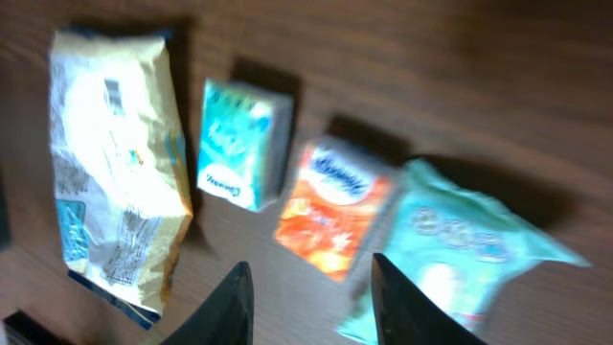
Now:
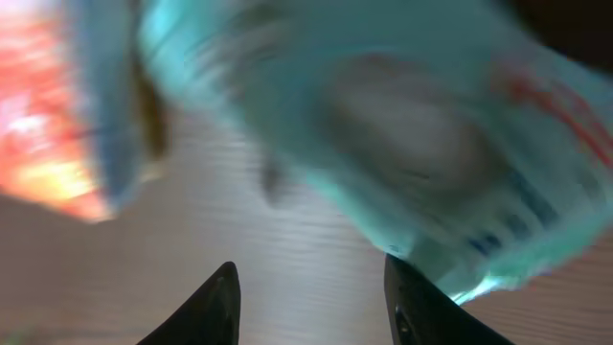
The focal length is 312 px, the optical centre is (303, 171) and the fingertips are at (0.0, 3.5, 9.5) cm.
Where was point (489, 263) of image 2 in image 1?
out of view
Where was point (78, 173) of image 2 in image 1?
[345, 262]
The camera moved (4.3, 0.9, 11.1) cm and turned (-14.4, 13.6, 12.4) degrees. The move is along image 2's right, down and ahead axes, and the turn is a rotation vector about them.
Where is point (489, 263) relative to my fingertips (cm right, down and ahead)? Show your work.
In image 1: out of view, so can't triangulate
Estimated depth ≈ 10.6 cm
Right of the camera = (x − centre x) × depth / focal length = (489 − 303) × 10.6 / 312 = 6.3 cm
Down from the camera = (y − centre y) × depth / focal length = (263 − 171) × 10.6 / 312 = 3.1 cm
From the fingertips = (right, down, depth) − fingertips = (6.3, 3.1, 10.6) − (0.0, 3.5, 9.5) = (6.3, -0.4, 1.1) cm
If I closed now, would that point be between the fingertips? no
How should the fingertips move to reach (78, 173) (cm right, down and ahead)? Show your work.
In image 1: (345, 262)
Lens distortion: small
Corrected for the turn = (345, 262) rotated by (14.4, -13.6, -12.4) degrees = (280, 178)
Shift in x = 280 − 78 = 202 px
Pixels from centre = 280 − 303 = -23 px
Depth = (focal length × move right − pixels from centre × move ahead) / shift = (312 × 4.3 − (-23) × 11.1) / 202 = (1341.6 − (-255.3)) / 202 = 1596.9 / 202 = 7.9 cm
Right of the camera = (x − centre x) × depth / focal length = (78 − 303) × 7.9 / 312 = -5.7 cm
Down from the camera = (y − centre y) × depth / focal length = (173 − 171) × 7.9 / 312 = 0.1 cm
From the fingertips = (right, down, depth) − fingertips = (-5.7, 0.1, 7.9) − (0.0, 3.5, 9.5) = (-5.7, -3.4, -1.6) cm
If I closed now, would that point be between the fingertips? no
